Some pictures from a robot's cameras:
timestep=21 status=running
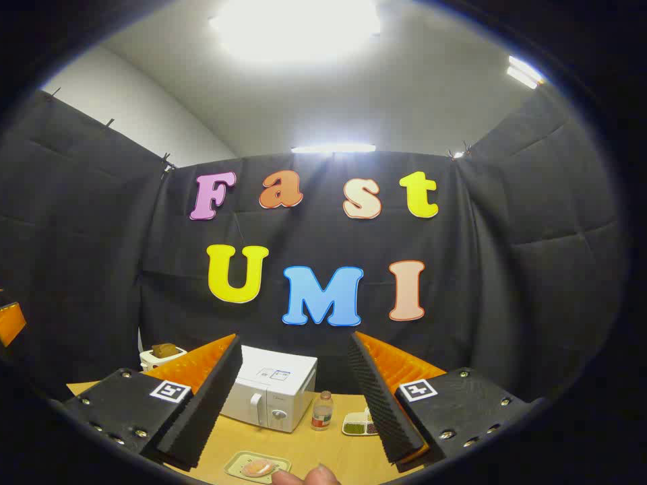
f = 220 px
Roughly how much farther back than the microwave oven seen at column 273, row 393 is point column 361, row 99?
139.4 centimetres

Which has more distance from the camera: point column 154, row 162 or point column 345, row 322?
point column 154, row 162

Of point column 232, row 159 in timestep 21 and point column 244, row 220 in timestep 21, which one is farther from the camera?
point column 232, row 159 in timestep 21

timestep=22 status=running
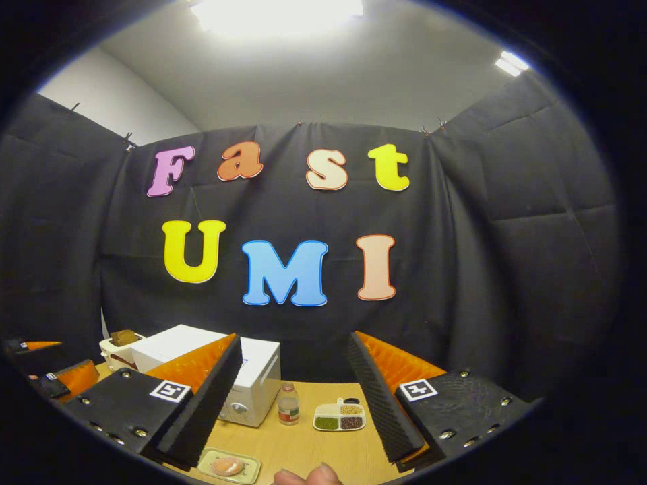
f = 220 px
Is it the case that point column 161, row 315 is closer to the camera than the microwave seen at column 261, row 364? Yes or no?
no

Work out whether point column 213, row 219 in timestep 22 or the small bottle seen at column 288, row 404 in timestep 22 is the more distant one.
point column 213, row 219 in timestep 22

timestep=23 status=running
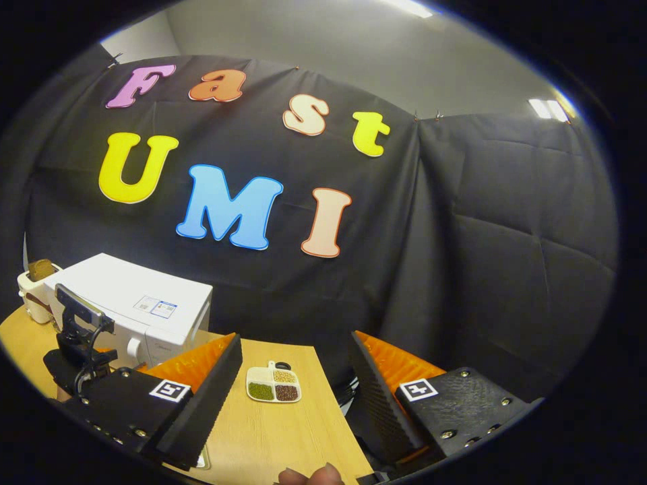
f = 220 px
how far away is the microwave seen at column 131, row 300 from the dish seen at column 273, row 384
43.9 centimetres

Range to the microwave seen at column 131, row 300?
30.9 centimetres

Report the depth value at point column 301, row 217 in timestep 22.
85.4 centimetres

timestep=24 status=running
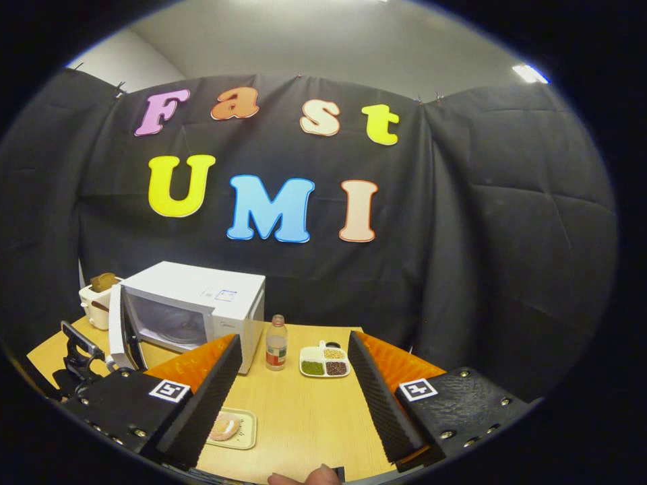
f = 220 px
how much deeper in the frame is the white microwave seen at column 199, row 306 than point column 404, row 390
35.6 centimetres

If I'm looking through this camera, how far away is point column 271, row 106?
76.4 centimetres

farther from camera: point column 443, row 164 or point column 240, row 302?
point column 443, row 164

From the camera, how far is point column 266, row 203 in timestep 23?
71.7 centimetres

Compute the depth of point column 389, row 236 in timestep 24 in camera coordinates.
89.8 centimetres

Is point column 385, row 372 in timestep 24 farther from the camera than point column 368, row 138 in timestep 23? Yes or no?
no

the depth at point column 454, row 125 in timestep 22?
77.3 centimetres

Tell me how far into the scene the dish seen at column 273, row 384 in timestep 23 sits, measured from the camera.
45.9 centimetres

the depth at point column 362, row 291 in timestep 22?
80.1 centimetres

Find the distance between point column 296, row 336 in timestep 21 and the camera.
83.8 centimetres

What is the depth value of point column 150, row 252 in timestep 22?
78.1 centimetres

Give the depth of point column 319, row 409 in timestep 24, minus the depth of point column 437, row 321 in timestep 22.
-35.3 centimetres

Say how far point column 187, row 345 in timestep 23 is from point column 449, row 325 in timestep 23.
72.7 centimetres

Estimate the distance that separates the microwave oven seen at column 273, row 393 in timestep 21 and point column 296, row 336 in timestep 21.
43.3 centimetres

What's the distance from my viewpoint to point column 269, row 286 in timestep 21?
91.3 centimetres

